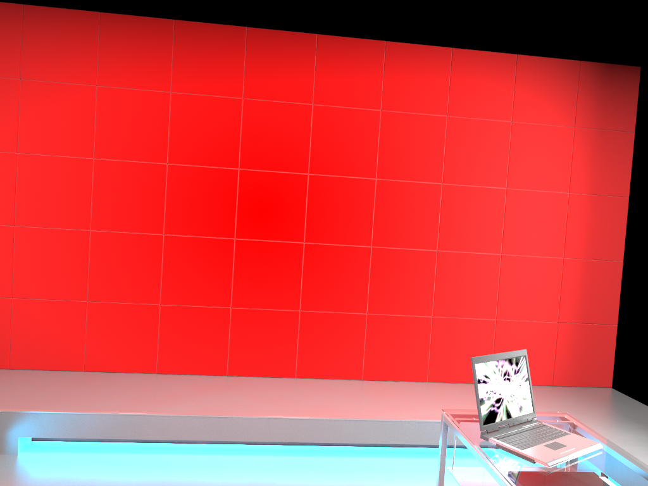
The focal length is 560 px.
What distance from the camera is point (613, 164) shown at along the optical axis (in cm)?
432

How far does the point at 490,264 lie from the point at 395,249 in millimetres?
744

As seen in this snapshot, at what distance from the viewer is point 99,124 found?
3.88 meters

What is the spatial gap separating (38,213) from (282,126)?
1794mm

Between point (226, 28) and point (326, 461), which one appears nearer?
point (326, 461)

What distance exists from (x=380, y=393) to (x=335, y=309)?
677mm

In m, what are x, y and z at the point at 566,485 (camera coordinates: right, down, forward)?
(0.73, 0.73, 1.70)

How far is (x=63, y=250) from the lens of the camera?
390cm

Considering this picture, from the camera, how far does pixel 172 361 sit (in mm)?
4028

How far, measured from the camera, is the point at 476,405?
3765 millimetres

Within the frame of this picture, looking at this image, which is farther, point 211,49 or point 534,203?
point 534,203

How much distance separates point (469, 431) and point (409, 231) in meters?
2.23

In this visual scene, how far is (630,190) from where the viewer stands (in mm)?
4328

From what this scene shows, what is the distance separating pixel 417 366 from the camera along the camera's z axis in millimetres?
4230

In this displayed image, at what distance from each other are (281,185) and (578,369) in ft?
8.86

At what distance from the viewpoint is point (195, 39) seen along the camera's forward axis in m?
3.92

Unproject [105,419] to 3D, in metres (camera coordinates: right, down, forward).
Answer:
(-1.25, 1.01, 3.21)

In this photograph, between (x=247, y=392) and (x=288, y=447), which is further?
(x=247, y=392)

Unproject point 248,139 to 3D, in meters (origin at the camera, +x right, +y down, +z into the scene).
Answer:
(-0.54, -0.74, 4.00)

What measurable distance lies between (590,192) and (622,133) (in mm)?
510

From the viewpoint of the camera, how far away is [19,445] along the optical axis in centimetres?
319

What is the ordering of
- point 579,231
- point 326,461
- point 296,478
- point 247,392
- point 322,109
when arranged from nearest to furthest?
point 296,478 < point 326,461 < point 247,392 < point 322,109 < point 579,231

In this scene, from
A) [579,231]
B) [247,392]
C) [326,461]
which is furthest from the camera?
[579,231]
